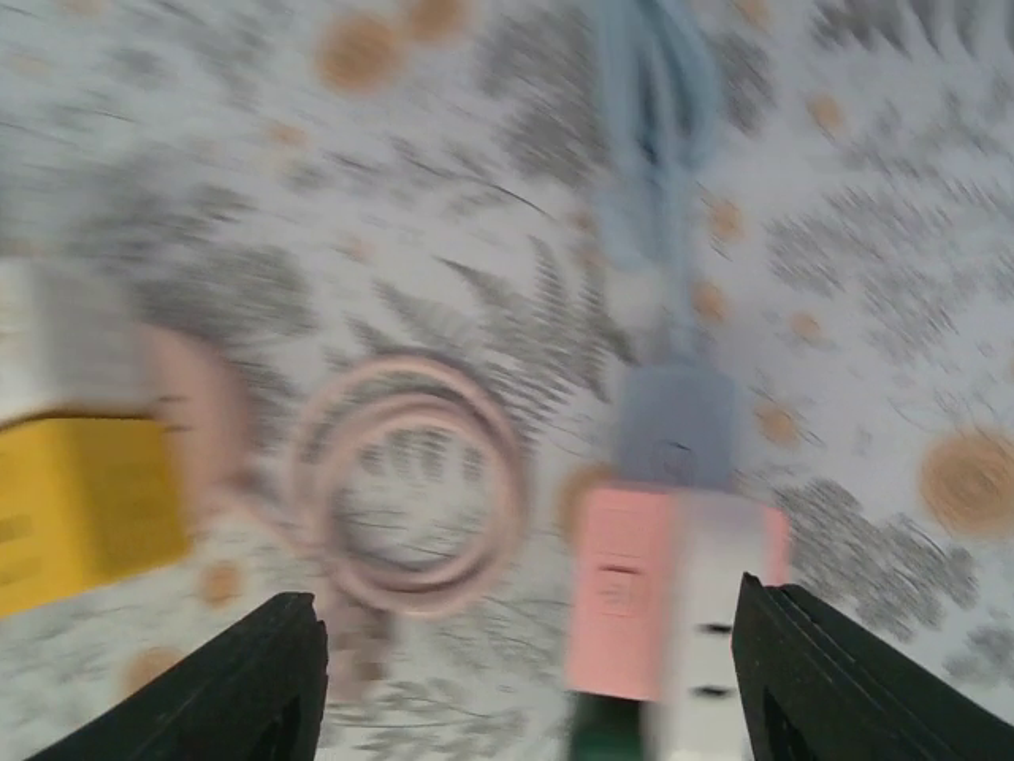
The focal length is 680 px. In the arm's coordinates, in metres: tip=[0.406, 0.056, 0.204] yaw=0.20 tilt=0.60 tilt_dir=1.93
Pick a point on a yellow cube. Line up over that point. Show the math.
Yellow cube: at (48, 500)
Where the gripper would land: (588, 554)
Offset right in the image: about -0.177 m
Offset up in the image: about 0.017 m
Image right, in the arm's axes = (cos(yaw), sin(yaw)) = (cos(0.20), sin(0.20)) = (0.980, 0.199)
Image up, in the arm's axes = (-sin(yaw), cos(yaw)) = (-0.199, 0.980)
Move = offset right * image right + offset up * image up = -0.177 * (0.980, 0.199) + 0.017 * (-0.199, 0.980) = (-0.177, -0.019) m
Goal = tip + move = (0.406, 0.056) + (-0.177, -0.019) = (0.229, 0.037) m
Length of the move = sqrt((-0.177)^2 + (-0.019)^2) = 0.178 m
Lined up already (within 0.02 m)? 0.178 >= 0.02, so no
